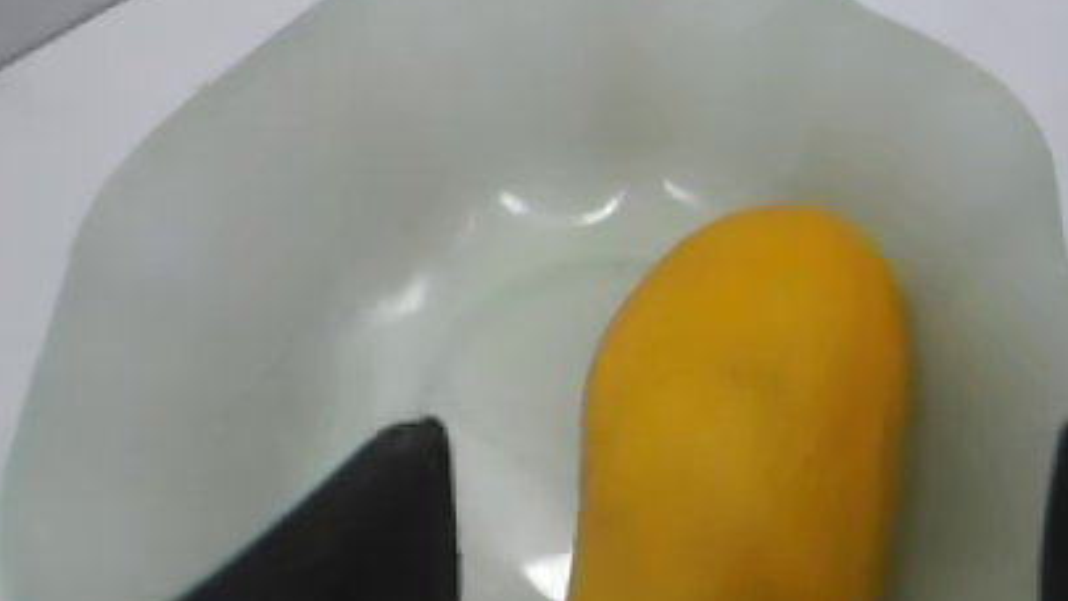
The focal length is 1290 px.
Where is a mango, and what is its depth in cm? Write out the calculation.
Pixel: (739, 478)
Edges: (580, 483), (894, 518)
Span in the image = √((894 − 580)² + (518 − 483)²) = 316 px
Real span ≈ 6.1 cm
Distance = focal length × real span / span in the image = 1290 × 6.1 / 316 = 24.9 cm
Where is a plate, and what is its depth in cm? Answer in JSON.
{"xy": [267, 188], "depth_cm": 28.2}
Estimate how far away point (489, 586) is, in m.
0.285
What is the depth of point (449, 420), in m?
0.300
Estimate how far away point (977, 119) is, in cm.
26.2
